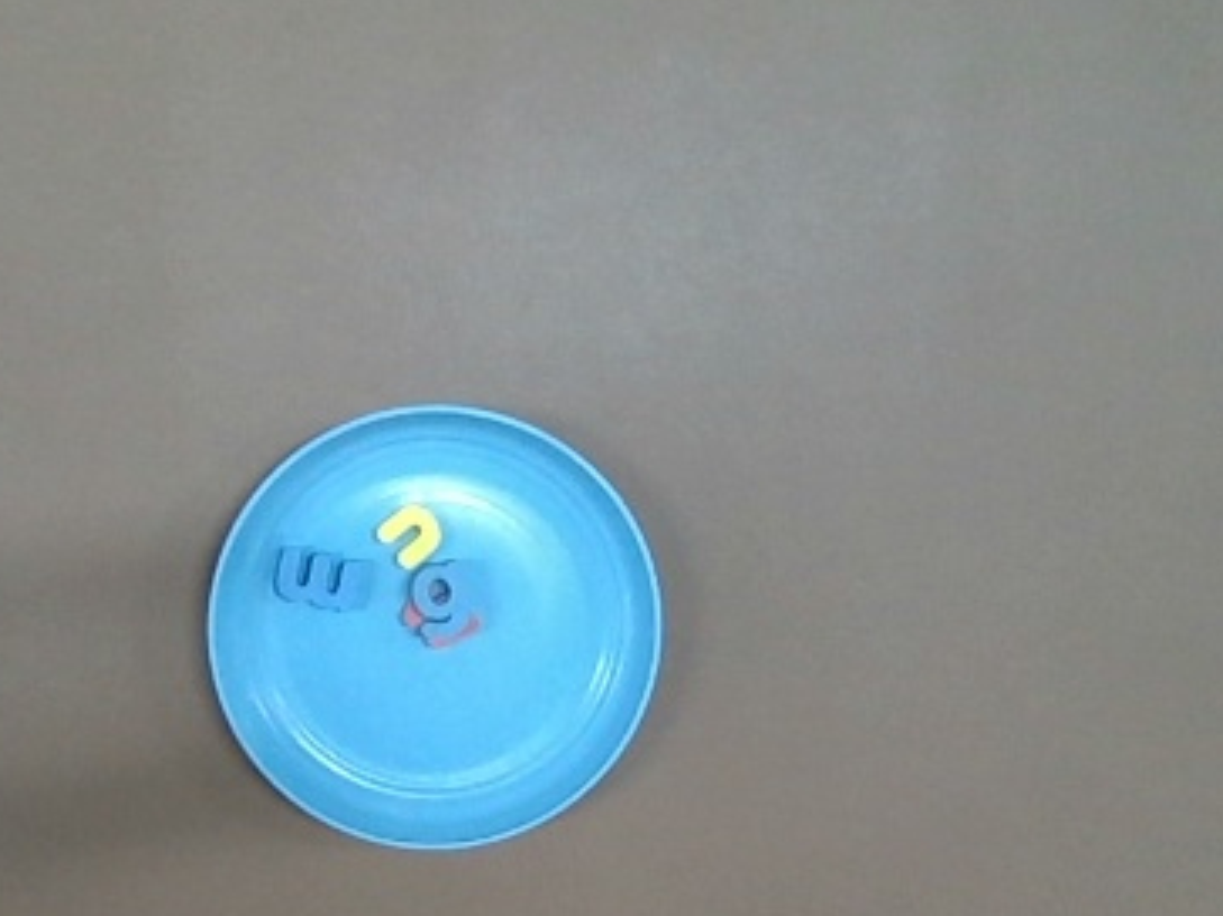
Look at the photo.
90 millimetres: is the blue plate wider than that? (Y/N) Y.
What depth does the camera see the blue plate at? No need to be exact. 586 millimetres or so.
